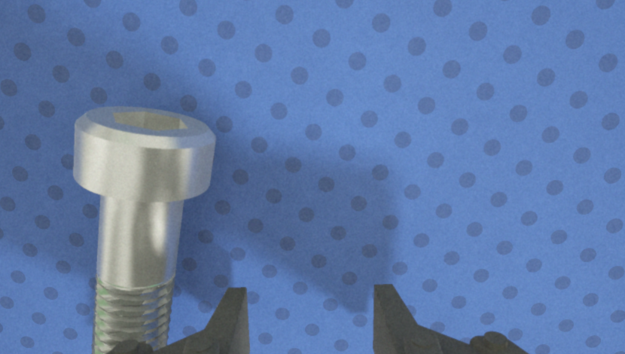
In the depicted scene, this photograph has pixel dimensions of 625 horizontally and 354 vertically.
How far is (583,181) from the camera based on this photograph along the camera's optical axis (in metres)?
0.12

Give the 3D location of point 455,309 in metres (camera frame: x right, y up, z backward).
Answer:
(0.044, -0.041, -0.131)

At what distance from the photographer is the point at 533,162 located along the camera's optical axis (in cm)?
11.6

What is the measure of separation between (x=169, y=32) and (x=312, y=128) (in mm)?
44

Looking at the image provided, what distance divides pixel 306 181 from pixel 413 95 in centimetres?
3.7

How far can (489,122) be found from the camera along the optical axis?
11.3cm

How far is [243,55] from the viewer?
4.32 inches

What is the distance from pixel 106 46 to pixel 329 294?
0.09 metres

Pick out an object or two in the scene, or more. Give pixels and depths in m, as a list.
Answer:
- bolt [135,225]: 0.098 m

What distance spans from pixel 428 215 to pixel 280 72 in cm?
5.8

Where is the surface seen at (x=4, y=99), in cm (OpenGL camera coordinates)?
(-8.4, 2.1, -11.5)

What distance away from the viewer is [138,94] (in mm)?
113

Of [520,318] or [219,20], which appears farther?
[520,318]

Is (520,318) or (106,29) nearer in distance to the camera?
(106,29)

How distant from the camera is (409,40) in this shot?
4.23 inches

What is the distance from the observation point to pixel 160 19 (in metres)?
0.11

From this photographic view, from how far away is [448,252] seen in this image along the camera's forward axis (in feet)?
0.41
